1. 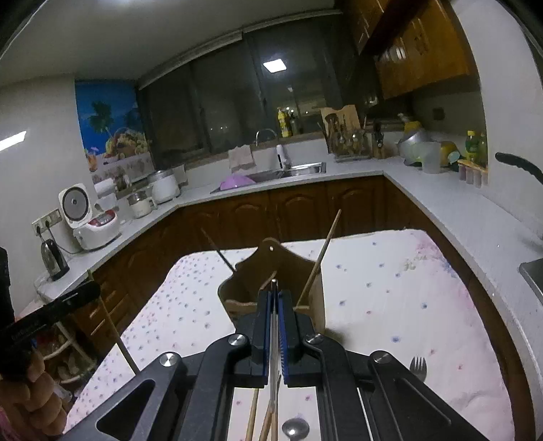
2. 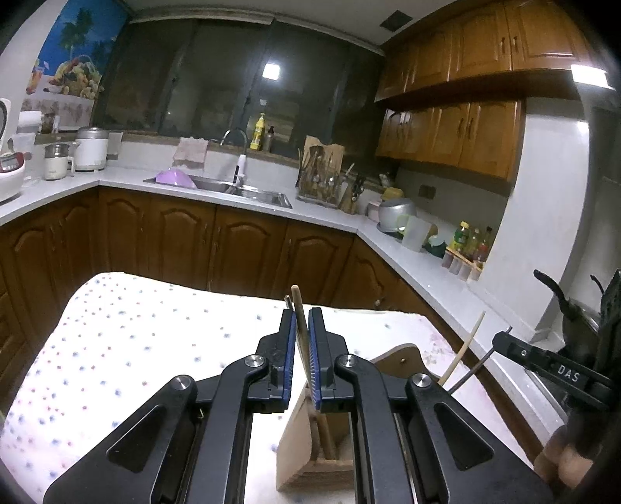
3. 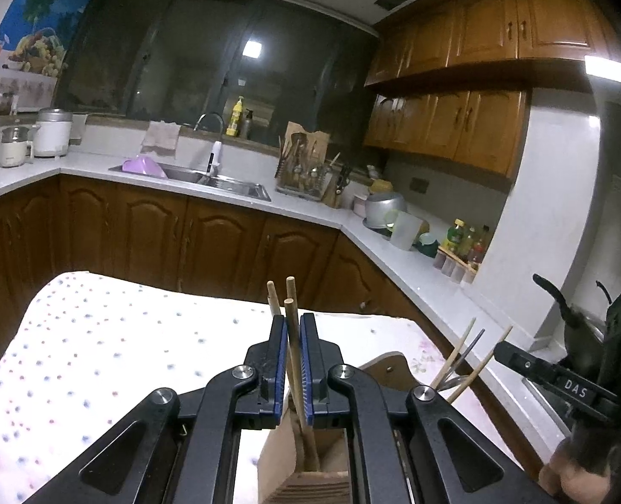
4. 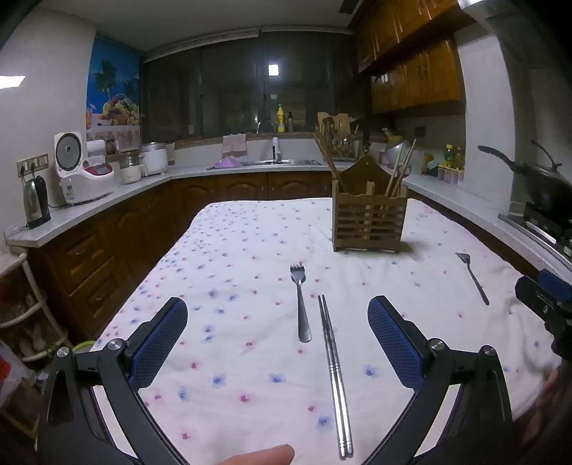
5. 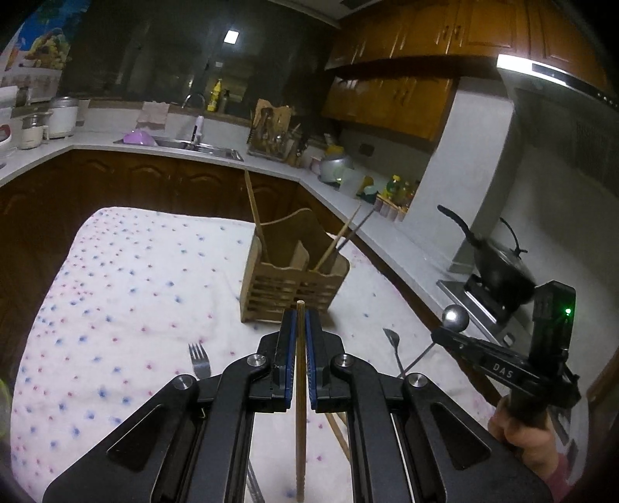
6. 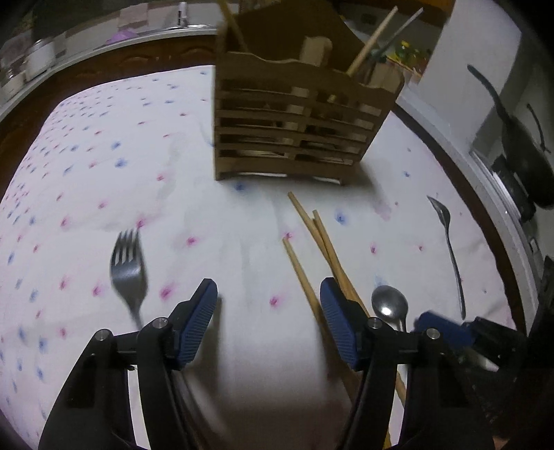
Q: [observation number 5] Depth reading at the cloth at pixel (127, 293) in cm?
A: Around 31.4 centimeters.
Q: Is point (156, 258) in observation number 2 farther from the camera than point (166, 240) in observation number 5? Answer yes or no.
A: Yes.
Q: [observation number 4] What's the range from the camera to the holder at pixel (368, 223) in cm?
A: Around 39.9 centimeters.
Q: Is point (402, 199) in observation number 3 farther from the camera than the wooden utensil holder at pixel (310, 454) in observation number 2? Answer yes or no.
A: Yes.
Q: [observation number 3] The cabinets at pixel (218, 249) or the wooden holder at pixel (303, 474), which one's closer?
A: The wooden holder.
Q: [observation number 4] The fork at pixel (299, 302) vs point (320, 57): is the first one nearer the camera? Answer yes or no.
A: Yes.
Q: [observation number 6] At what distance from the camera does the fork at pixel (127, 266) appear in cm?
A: Around 13.1 centimeters.
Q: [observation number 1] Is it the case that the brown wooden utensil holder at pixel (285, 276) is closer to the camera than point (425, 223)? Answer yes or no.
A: Yes.
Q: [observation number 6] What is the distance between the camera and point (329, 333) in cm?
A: Around 13.4 centimeters.
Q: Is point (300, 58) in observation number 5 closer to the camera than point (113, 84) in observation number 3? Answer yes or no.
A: No.
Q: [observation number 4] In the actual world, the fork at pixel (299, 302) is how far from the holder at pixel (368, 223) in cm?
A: Around 21.4 centimeters.
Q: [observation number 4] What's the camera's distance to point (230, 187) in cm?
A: Around 147.0 centimeters.
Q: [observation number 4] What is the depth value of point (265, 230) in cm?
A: Around 53.1 centimeters.
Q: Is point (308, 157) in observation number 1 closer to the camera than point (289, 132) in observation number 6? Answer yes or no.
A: No.
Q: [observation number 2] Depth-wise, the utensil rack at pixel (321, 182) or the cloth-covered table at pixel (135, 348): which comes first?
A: The cloth-covered table.
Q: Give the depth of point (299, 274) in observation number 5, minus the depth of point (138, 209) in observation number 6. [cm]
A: 18.8 centimeters.
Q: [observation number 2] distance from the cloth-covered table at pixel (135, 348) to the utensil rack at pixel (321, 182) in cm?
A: Around 140.3 centimeters.
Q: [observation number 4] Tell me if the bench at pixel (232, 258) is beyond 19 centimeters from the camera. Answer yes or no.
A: Yes.
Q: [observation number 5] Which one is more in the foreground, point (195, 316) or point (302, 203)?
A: Point (195, 316).
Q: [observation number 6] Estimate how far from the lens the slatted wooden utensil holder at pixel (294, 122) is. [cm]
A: Around 15.2 centimeters.
